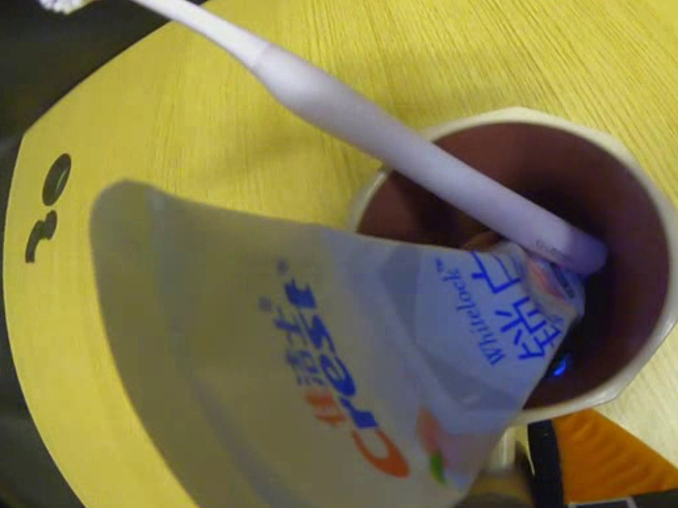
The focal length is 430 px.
the surface at [251, 5] vs the surface at [631, 109] nearer camera: The surface at [631, 109].
the surface at [287, 179] camera depth: 233mm.
the surface at [343, 183] rearward offset from the surface at [481, 185]: 129mm.
